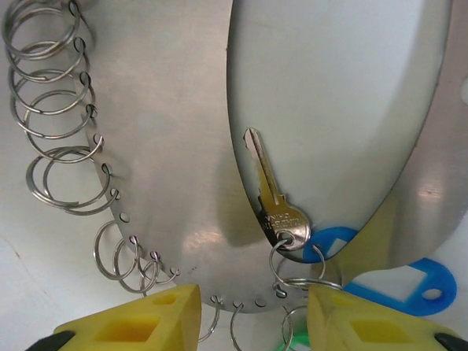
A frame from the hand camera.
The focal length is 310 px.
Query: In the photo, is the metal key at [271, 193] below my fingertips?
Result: No.
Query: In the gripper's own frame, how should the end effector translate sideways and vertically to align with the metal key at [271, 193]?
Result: The sideways and vertical offset from the gripper's axis to the metal key at [271, 193] is 0.005 m right and 0.028 m up.
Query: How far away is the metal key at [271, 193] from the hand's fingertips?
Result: The fingertips are 0.033 m from the metal key at [271, 193].
